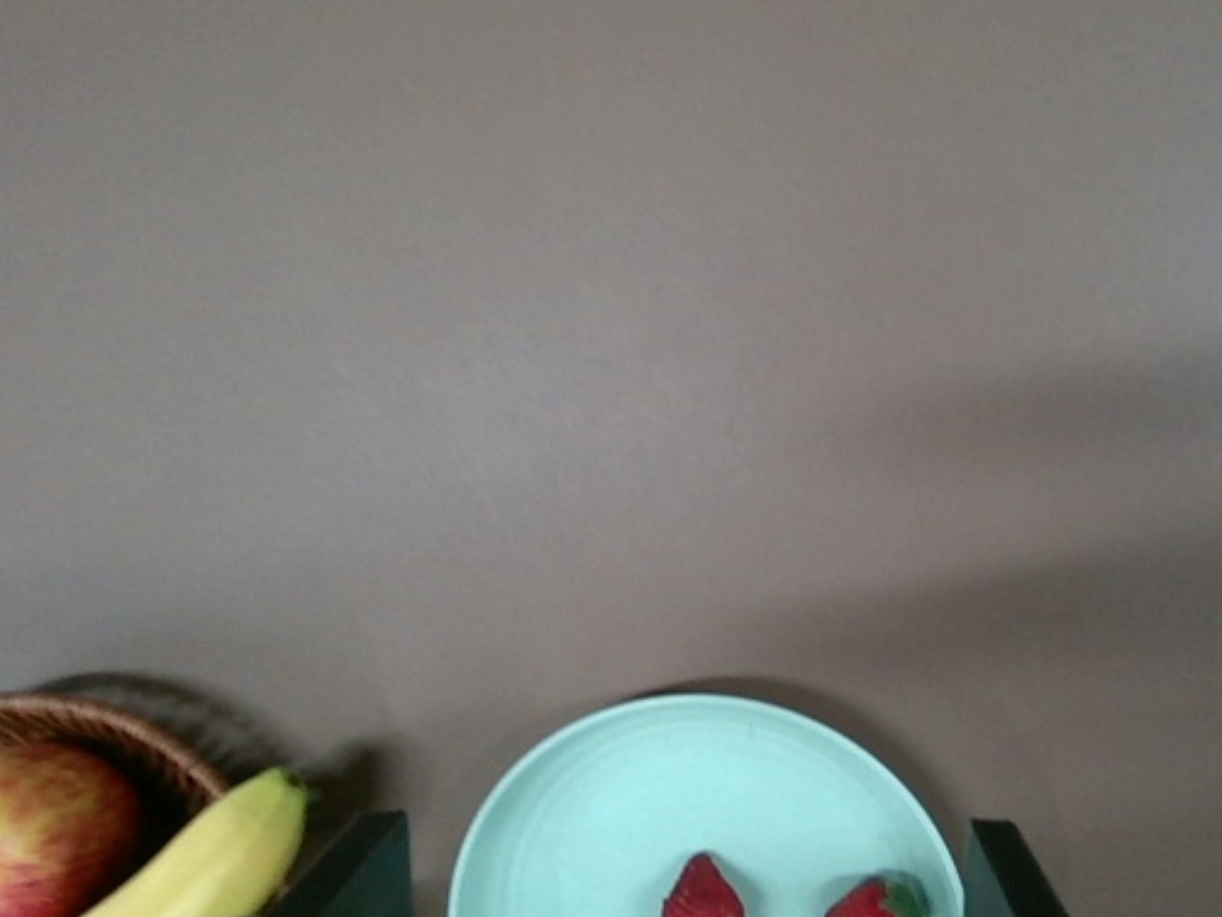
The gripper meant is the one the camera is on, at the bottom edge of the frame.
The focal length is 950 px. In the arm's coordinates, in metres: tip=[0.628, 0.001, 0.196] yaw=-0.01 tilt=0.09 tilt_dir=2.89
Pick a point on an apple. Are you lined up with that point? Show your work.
Apple: pixel (37, 835)
Spot straight below the gripper: (769, 642)
Error right in the image ≈ -0.250 m
Error up in the image ≈ -0.054 m
Image right, in the arm's axes = (cos(yaw), sin(yaw)) = (cos(-0.01), sin(-0.01)) = (1.000, -0.010)
Image up, in the arm's axes = (-sin(yaw), cos(yaw)) = (0.010, 1.000)
Move = error right * image right + error up * image up = -0.250 * (1.000, -0.010) + (-0.054) * (0.010, 1.000) = (-0.251, -0.051) m
Goal = tip + move = (0.628, 0.001) + (-0.251, -0.051) = (0.377, -0.050) m
Length of the move = sqrt((-0.251)^2 + (-0.051)^2) = 0.256 m
Lined up (within 0.02 m)? 0.256 >= 0.02, so no
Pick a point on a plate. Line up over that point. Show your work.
Plate: pixel (571, 847)
Spot straight below the gripper: (769, 642)
Error right in the image ≈ -0.080 m
Error up in the image ≈ -0.082 m
Image right, in the arm's axes = (cos(yaw), sin(yaw)) = (cos(-0.01), sin(-0.01)) = (1.000, -0.010)
Image up, in the arm's axes = (-sin(yaw), cos(yaw)) = (0.010, 1.000)
Move = error right * image right + error up * image up = -0.080 * (1.000, -0.010) + (-0.082) * (0.010, 1.000) = (-0.081, -0.081) m
Goal = tip + move = (0.628, 0.001) + (-0.081, -0.081) = (0.547, -0.080) m
Length of the move = sqrt((-0.081)^2 + (-0.081)^2) = 0.115 m
Lined up to begin with (within 0.02 m)? 0.115 >= 0.02, so no
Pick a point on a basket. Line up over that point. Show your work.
Basket: pixel (108, 730)
Spot straight below the gripper: (769, 642)
Error right in the image ≈ -0.252 m
Error up in the image ≈ -0.028 m
Image right, in the arm's axes = (cos(yaw), sin(yaw)) = (cos(-0.01), sin(-0.01)) = (1.000, -0.010)
Image up, in the arm's axes = (-sin(yaw), cos(yaw)) = (0.010, 1.000)
Move = error right * image right + error up * image up = -0.252 * (1.000, -0.010) + (-0.028) * (0.010, 1.000) = (-0.252, -0.025) m
Goal = tip + move = (0.628, 0.001) + (-0.252, -0.025) = (0.376, -0.024) m
Length of the move = sqrt((-0.252)^2 + (-0.025)^2) = 0.253 m
Lined up to begin with (within 0.02 m)? 0.253 >= 0.02, so no
